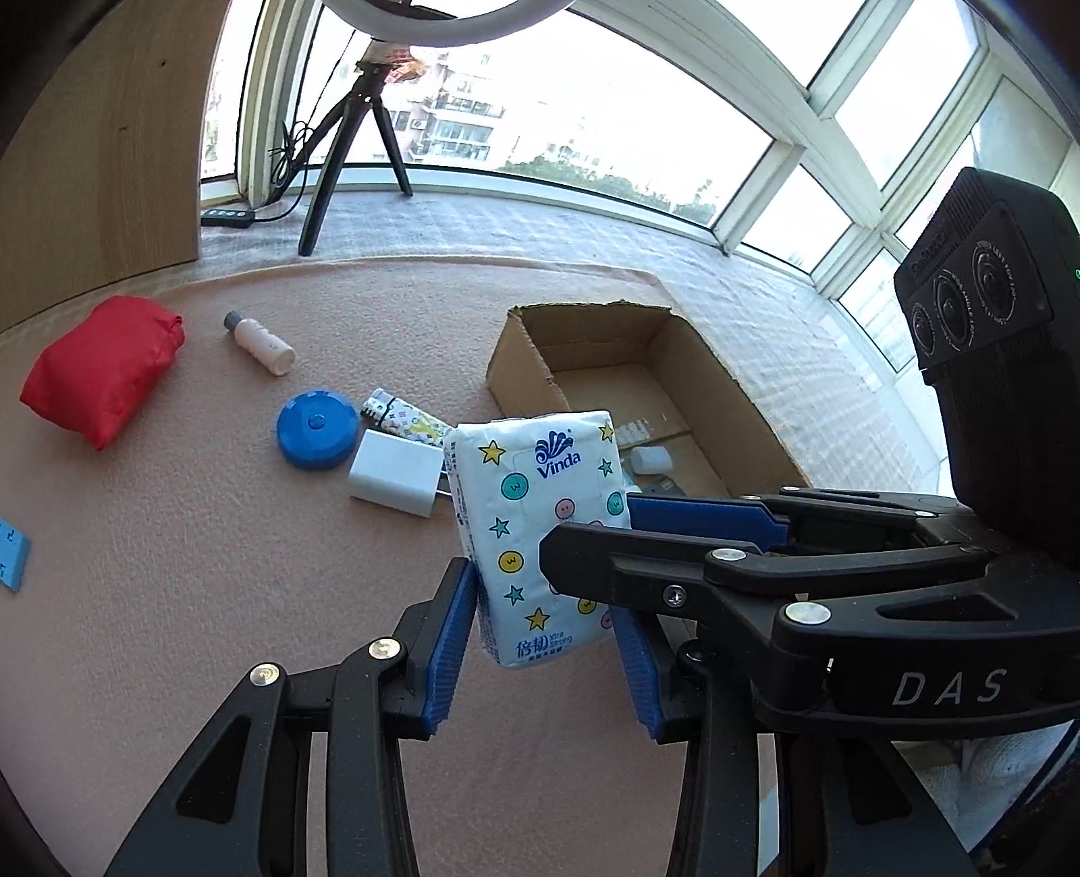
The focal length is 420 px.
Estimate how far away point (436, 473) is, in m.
0.209
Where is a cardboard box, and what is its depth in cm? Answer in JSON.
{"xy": [639, 363], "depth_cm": 36.1}
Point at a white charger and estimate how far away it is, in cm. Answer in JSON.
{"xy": [391, 470], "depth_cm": 20.1}
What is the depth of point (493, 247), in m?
0.408
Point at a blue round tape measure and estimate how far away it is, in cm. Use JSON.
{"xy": [316, 424], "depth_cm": 20.6}
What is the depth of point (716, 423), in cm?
31.8
